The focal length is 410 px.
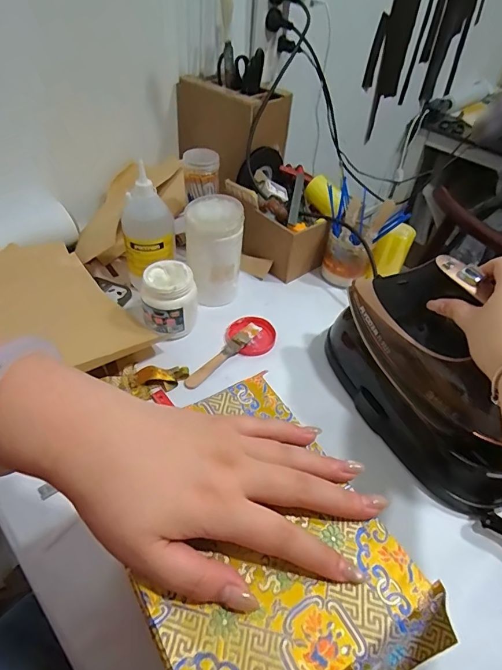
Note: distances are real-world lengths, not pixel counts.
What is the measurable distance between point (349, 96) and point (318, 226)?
0.698m

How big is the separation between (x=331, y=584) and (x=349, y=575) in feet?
0.039

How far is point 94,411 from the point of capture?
24.7 centimetres

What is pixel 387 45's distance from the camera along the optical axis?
1.120 meters

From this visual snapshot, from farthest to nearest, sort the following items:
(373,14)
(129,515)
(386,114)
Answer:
1. (386,114)
2. (373,14)
3. (129,515)

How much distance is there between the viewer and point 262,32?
2.591 ft

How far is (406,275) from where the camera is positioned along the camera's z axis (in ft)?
1.479

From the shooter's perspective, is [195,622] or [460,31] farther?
[460,31]

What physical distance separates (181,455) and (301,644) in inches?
4.59

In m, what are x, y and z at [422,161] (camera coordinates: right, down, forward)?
(0.620, -0.626, 1.485)

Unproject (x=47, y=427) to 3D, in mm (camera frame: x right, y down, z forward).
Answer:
(-114, 52, 229)

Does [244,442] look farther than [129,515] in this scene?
Yes

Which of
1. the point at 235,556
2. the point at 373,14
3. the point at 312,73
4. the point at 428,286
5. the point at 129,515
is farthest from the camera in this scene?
the point at 373,14

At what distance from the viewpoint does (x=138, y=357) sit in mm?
567

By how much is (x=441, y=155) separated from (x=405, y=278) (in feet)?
4.274

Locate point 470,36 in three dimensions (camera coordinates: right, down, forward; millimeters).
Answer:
(743, -1012, 1392)

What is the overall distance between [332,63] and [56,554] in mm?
1169

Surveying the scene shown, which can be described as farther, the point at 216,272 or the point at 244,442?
the point at 216,272

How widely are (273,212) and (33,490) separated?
0.516m

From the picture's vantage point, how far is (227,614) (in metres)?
0.221

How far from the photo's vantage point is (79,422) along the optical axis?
0.238 m

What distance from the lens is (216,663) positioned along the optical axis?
0.207 meters

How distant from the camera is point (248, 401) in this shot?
12.58 inches
